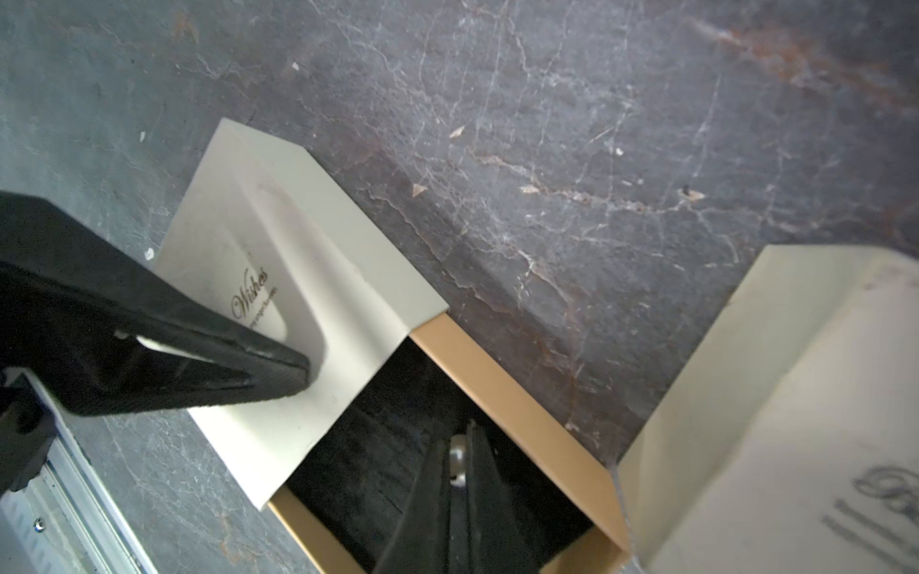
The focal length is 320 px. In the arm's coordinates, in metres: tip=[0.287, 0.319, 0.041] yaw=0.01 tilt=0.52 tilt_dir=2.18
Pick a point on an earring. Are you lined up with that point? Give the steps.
Earring: at (459, 462)
Spot straight below the gripper: (454, 461)
Offset right in the picture: about 0.003 m
Offset up in the picture: about 0.004 m
Picture right, in the arm's axes = (cos(yaw), sin(yaw)) = (cos(0.01), sin(0.01)) = (1.000, 0.010)
Picture up, in the arm's axes = (-sin(yaw), cos(yaw)) = (-0.010, 1.000)
Move = offset right * picture right + offset up * picture up = 0.003 * (1.000, 0.010) + 0.004 * (-0.010, 1.000) = (0.003, 0.004) m
Goal = tip + move = (0.287, 0.319) + (0.003, 0.004) = (0.290, 0.323) m
Length of the move = sqrt(0.003^2 + 0.004^2) = 0.005 m
Lined up (within 0.02 m)? 0.005 < 0.02, so yes
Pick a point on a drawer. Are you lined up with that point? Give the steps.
Drawer: at (501, 388)
Spot straight below the gripper: (454, 461)
Offset right in the picture: about 0.011 m
Offset up in the picture: about 0.017 m
Picture right, in the arm's axes = (cos(yaw), sin(yaw)) = (cos(0.01), sin(0.01)) = (1.000, 0.010)
Picture up, in the arm's axes = (-sin(yaw), cos(yaw)) = (-0.010, 1.000)
Move = offset right * picture right + offset up * picture up = 0.011 * (1.000, 0.010) + 0.017 * (-0.010, 1.000) = (0.011, 0.017) m
Goal = tip + move = (0.287, 0.319) + (0.011, 0.017) = (0.298, 0.336) m
Length of the move = sqrt(0.011^2 + 0.017^2) = 0.02025 m
Lined up (within 0.02 m)? 0.02025 >= 0.02, so no
